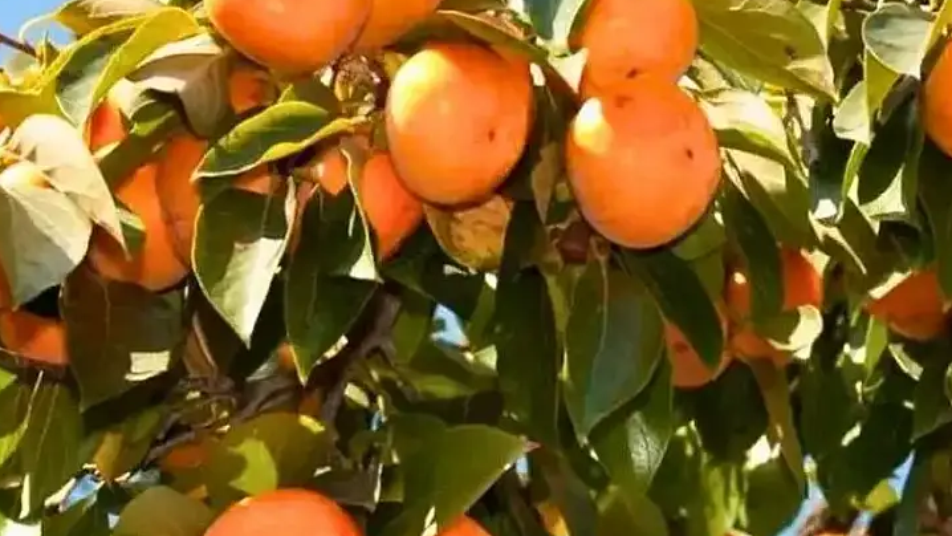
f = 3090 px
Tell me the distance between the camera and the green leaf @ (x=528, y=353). 1.46 metres
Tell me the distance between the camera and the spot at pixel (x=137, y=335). 1.42 metres
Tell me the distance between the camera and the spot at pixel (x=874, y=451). 1.77 metres
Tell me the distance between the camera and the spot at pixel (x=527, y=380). 1.46 metres
